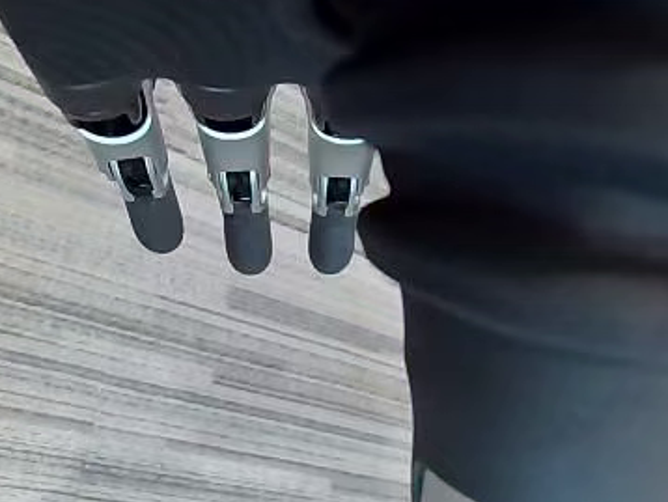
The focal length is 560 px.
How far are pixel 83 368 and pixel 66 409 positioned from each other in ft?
0.131

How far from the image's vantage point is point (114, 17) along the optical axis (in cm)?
8.3

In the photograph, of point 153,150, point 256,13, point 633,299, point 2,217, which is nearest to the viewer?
point 633,299

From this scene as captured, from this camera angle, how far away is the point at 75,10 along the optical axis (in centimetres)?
8.1

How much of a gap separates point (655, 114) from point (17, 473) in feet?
1.873

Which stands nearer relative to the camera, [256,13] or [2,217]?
[256,13]

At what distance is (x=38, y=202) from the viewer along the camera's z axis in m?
0.549

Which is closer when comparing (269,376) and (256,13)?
(256,13)

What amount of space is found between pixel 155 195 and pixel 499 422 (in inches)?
5.11

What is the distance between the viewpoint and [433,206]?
6.2 centimetres

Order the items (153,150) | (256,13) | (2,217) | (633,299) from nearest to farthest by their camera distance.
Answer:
(633,299)
(256,13)
(153,150)
(2,217)

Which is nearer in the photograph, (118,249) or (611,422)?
(611,422)

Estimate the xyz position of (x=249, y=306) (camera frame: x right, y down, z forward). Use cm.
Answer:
(-9.3, 6.2, 61.6)

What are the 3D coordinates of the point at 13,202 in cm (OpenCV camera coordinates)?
(-29.1, -4.1, 53.9)

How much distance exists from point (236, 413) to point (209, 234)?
0.632 feet

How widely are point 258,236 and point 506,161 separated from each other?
0.148 meters

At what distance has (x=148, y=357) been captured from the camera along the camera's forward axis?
556 mm

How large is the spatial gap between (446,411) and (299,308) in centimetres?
58.5

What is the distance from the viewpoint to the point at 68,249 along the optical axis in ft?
1.803

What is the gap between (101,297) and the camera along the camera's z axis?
55.2 centimetres

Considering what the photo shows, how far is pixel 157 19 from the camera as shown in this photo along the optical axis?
84mm

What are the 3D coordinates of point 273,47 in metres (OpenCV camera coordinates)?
(-0.008, -0.027, 0.083)

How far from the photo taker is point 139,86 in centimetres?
11.3
